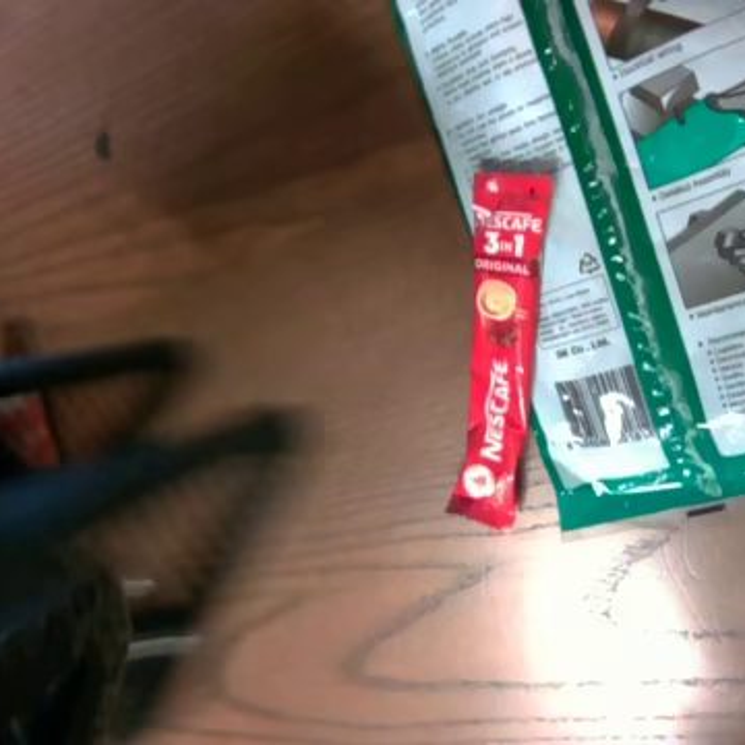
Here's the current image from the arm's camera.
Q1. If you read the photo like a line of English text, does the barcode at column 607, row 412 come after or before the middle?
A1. after

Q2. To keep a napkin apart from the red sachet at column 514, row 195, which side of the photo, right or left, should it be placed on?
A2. left

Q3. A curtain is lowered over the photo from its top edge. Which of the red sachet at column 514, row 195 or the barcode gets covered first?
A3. the red sachet

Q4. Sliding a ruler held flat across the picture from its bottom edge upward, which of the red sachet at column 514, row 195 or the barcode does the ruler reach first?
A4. the barcode

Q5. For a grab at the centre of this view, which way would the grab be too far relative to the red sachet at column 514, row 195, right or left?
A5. left

